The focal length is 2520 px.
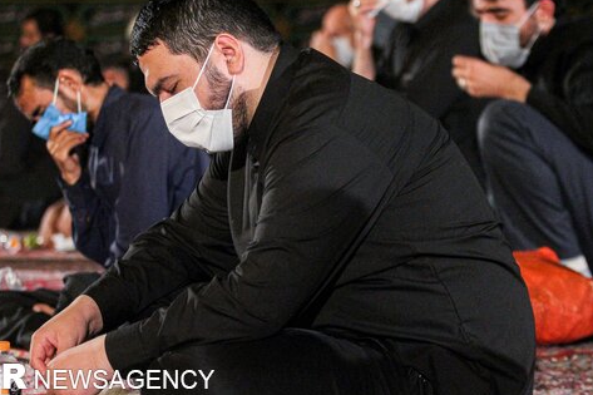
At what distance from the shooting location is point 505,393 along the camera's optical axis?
3834 mm

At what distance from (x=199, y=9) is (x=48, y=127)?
9.07 ft

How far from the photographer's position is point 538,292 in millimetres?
5964

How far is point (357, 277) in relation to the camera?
3864 millimetres

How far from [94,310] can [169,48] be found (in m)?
0.49

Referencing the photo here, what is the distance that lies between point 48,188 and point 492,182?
18.3ft

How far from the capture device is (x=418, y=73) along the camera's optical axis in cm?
821

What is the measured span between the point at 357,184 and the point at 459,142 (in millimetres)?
4414

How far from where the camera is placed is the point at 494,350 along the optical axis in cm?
380

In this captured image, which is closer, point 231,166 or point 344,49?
point 231,166

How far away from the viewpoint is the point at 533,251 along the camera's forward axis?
6.56 m

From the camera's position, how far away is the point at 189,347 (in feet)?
12.2

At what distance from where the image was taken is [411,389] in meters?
3.79

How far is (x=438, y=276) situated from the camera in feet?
12.5

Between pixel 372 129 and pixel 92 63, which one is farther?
pixel 92 63

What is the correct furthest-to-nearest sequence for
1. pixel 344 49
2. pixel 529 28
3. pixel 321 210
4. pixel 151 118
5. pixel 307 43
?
pixel 307 43
pixel 344 49
pixel 529 28
pixel 151 118
pixel 321 210

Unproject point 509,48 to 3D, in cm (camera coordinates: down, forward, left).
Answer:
(-45, 762, -65)

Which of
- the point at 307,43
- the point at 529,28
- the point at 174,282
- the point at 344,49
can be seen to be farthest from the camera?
the point at 307,43

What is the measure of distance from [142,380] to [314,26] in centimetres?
1403

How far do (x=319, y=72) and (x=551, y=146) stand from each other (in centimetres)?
332

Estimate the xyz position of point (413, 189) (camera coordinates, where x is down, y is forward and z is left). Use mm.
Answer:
(-11, 3816, -177)

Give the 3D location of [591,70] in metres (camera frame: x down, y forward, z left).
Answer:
(-0.36, 7.15, -0.84)
